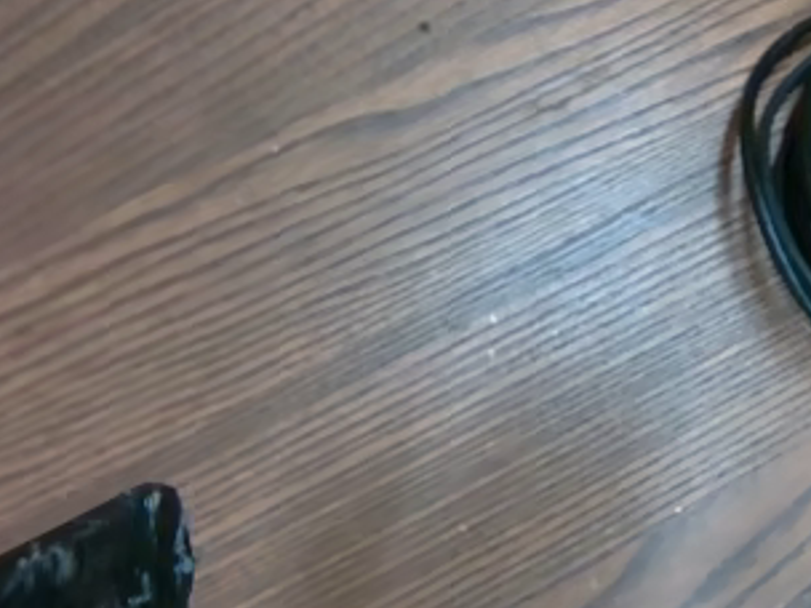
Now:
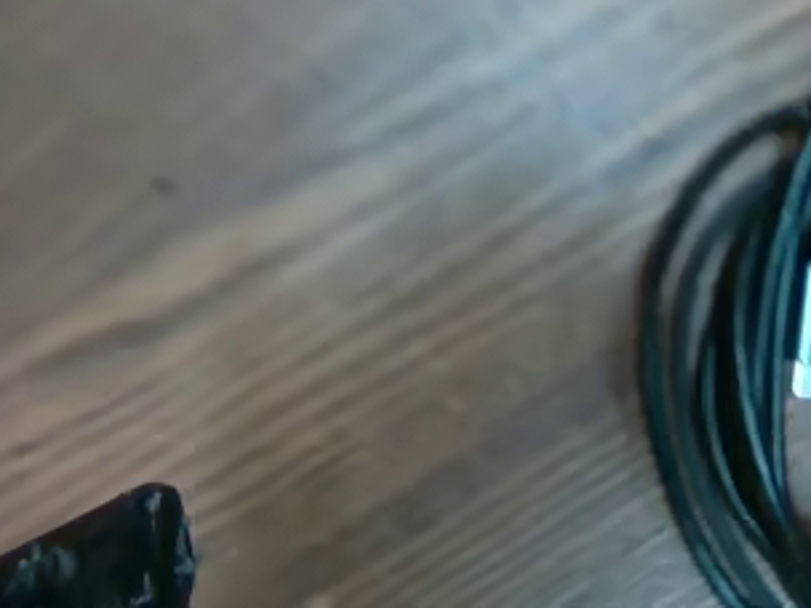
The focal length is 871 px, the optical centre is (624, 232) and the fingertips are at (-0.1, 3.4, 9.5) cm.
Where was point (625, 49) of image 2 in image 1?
out of view
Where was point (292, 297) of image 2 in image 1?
[497, 107]
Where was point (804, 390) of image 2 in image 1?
out of view
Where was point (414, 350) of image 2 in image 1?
[578, 150]
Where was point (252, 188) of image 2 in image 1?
[479, 34]
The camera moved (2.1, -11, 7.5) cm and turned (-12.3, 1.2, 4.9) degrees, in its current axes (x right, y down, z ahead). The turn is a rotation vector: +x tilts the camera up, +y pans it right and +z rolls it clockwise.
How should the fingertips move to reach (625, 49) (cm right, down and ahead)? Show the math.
Match in image 1: out of view, so can't triangulate
Estimated depth ~ 19.5 cm
Right of the camera = (x - centre x) * depth / focal length = (625 - 624) * 19.5 / 871 = 0.0 cm
Down from the camera = (y - centre y) * depth / focal length = (49 - 232) * 19.5 / 871 = -4.1 cm
Offset = (right, down, depth) - fingertips = (0.0, -4.1, 19.5) - (-0.1, 3.4, 9.5) = (0.1, -7.5, 10.0) cm
If I closed now, would that point be between the fingertips? no
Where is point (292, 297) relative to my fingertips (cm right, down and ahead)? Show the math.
Match in image 1: (497, 107)
Lens distortion: small
Without the rotation = (497, 107) rotated by (12.3, -1.2, -4.9) degrees = (452, -81)
Parallax in y = -81 - 297 = -378 px
Pixels from centre = -81 - 232 = -313 px
Depth = (focal length * move down - pixels from centre * move ahead) / parallax = (871 * (-11) - (-313) * 7.5) / (-378) = (-9581 - (-2347.5)) / (-378) = -7233.5 / (-378) = 19.1 cm
Right of the camera = (x - centre x) * depth / focal length = (292 - 624) * 19.1 / 871 = -7.3 cm
Down from the camera = (y - centre y) * depth / focal length = (297 - 232) * 19.1 / 871 = 1.4 cm
Offset = (right, down, depth) - fingertips = (-7.3, 1.4, 19.1) - (-0.1, 3.4, 9.5) = (-7.2, -2.0, 9.6) cm
If I closed now, would that point be between the fingertips? no
